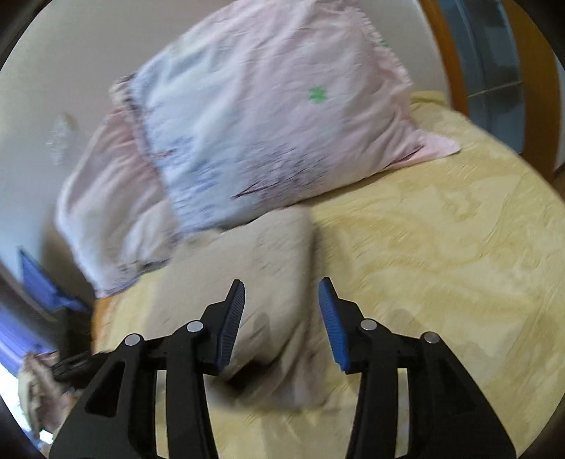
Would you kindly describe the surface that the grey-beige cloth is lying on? The cloth is lying on a bed-like surface with a pale yellow, patterned cover.
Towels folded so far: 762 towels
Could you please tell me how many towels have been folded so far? So far, 762 towels have been folded.
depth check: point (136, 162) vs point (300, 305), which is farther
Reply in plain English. Point (136, 162), it's more distant.
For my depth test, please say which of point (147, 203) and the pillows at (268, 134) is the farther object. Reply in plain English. Point (147, 203) is the farther one.
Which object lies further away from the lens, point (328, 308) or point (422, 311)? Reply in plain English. Point (422, 311).
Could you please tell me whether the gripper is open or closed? The gripper is open.
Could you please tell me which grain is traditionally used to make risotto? Short-grain rice, such as arborio
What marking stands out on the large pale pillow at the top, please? A small green patch
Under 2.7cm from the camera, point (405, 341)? no
